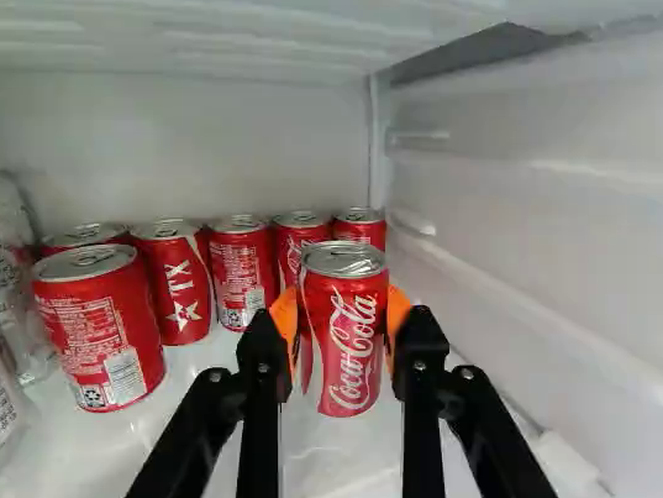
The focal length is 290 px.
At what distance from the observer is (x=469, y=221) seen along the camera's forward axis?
225 mm

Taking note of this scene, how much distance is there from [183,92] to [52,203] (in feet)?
0.471

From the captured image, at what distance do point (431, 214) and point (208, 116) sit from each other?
0.223 m

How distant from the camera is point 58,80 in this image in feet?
0.760

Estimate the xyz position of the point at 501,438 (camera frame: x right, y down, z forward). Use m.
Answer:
(0.057, 0.063, 0.095)

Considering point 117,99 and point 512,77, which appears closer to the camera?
point 512,77

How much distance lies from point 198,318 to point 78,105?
197 millimetres

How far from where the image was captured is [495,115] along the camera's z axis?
19.4 centimetres

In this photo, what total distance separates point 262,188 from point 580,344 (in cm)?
28.2

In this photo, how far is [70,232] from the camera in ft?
0.803

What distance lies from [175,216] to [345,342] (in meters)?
0.213

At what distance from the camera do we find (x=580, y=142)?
0.148 metres

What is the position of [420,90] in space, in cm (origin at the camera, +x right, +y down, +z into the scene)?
(8.1, -14.4, 26.4)

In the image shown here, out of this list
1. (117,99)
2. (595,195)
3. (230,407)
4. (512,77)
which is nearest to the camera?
(230,407)

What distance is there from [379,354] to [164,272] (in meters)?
0.174

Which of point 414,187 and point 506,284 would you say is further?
point 414,187

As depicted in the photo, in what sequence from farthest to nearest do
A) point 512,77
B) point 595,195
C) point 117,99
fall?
point 117,99, point 512,77, point 595,195

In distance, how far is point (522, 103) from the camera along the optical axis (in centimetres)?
17.6

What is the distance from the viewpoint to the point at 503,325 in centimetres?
20.7

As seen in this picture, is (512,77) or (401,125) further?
(401,125)

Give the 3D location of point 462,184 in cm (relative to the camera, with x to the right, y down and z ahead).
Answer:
(10.3, -5.0, 22.8)

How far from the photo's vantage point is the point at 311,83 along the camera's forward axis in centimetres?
28.6

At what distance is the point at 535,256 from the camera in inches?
7.03
